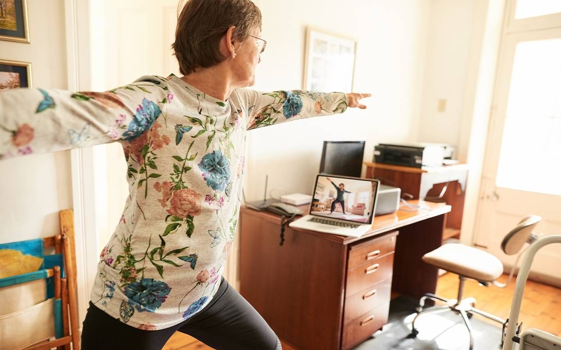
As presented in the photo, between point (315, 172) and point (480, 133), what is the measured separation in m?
1.84

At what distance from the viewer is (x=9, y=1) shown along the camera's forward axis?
4.54ft

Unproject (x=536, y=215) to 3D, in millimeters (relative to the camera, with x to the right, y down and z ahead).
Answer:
(2323, 364, 3160)

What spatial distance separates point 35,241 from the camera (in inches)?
60.7

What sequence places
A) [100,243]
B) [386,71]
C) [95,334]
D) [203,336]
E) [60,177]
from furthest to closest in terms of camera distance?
[386,71]
[100,243]
[60,177]
[203,336]
[95,334]

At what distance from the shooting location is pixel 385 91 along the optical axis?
317cm

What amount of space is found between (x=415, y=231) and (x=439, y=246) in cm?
21

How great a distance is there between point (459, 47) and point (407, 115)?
0.79 m

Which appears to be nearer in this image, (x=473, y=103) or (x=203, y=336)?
(x=203, y=336)

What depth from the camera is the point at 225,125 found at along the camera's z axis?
96cm

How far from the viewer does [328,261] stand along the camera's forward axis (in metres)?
1.82

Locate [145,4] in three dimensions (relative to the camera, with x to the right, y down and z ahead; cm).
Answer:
(-109, -138, 281)

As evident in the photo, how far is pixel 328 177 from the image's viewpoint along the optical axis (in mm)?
2057

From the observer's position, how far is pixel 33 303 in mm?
1531

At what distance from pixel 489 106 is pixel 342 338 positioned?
2.78 m

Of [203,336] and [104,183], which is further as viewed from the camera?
[104,183]

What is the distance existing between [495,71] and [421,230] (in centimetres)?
184

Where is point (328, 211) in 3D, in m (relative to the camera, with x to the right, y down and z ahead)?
(0.28, 0.21, 2.00)

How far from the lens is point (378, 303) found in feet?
7.00

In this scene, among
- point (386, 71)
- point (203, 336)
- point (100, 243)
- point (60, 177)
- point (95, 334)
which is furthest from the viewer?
point (386, 71)

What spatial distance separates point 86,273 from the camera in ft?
5.70

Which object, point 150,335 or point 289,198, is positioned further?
point 289,198

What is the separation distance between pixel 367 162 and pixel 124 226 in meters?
2.38
